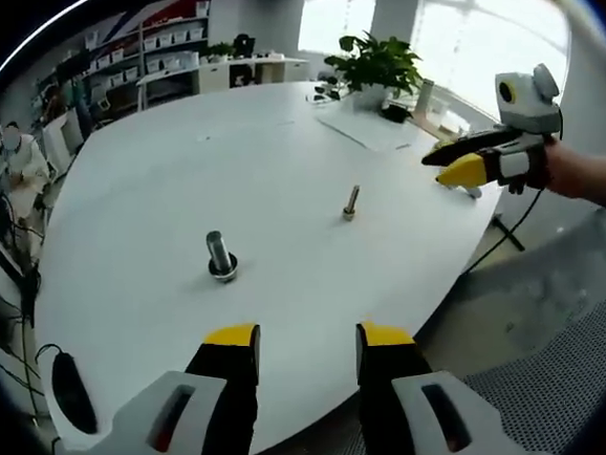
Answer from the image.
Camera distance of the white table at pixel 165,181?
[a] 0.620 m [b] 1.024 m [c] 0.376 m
c

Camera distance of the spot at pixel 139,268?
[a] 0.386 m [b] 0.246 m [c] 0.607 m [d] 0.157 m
b

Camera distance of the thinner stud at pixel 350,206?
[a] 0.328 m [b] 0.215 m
a

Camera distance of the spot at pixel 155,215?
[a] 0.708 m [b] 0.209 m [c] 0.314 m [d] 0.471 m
c

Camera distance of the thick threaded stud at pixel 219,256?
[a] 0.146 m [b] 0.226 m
b

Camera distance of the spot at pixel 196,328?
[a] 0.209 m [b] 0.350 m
a

